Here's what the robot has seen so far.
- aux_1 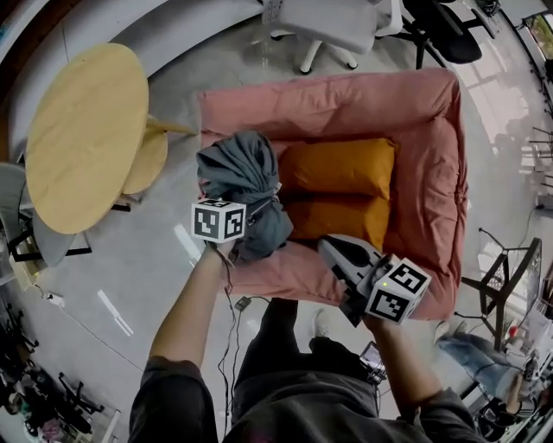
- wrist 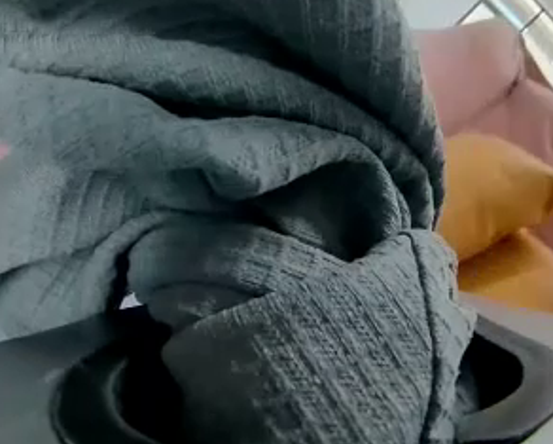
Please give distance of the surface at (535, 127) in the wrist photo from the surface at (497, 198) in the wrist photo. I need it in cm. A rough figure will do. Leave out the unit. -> 21
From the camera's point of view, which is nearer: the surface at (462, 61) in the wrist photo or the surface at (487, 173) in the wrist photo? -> surface at (487, 173) in the wrist photo
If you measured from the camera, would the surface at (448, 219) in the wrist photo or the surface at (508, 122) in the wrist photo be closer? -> surface at (448, 219) in the wrist photo
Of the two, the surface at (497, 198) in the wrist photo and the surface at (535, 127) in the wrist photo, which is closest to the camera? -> surface at (497, 198) in the wrist photo
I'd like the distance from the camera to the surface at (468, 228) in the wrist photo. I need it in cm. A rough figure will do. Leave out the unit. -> 24
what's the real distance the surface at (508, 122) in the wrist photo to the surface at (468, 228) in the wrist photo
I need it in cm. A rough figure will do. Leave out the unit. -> 25
